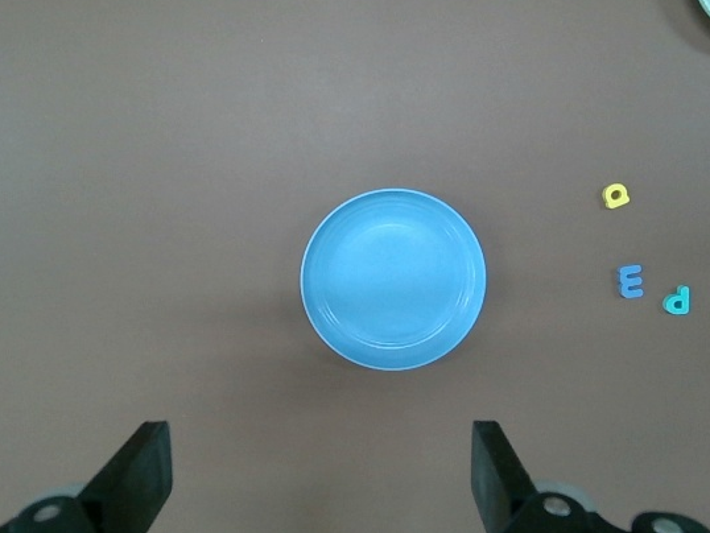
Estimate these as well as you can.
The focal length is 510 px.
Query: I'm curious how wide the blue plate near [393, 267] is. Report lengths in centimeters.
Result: 19.4 cm
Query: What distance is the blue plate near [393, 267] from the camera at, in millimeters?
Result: 559 mm
